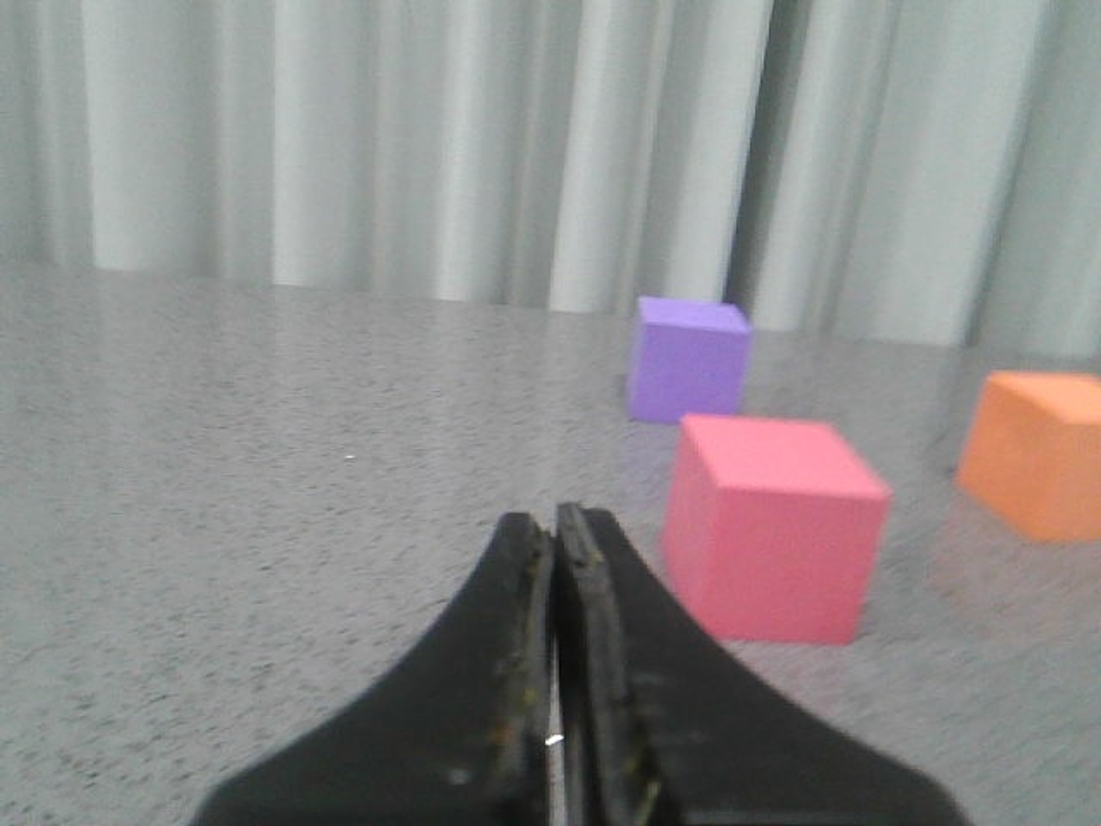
- If the box drawn around the purple cube @ [690, 360] is expanded until it covers the orange cube @ [1029, 463] too, which vertical edge of the box stays where it was, the left or right one?
- left
- If the photo were rotated a quarter turn counterclockwise, would the orange cube @ [1029, 463] end up nearer the bottom or top?
- top
- Assuming identical actual sizes, which would cover more pixels: the purple cube @ [690, 360] or the red-pink cube @ [778, 511]?
- the red-pink cube
- Splitting the photo down the middle, which half would be wrong to throw away if the red-pink cube @ [778, 511] is needed, right or left?
- right
- If the red-pink cube @ [778, 511] were slid straight up to the top edge of the photo, would it still be in the left half?
- no
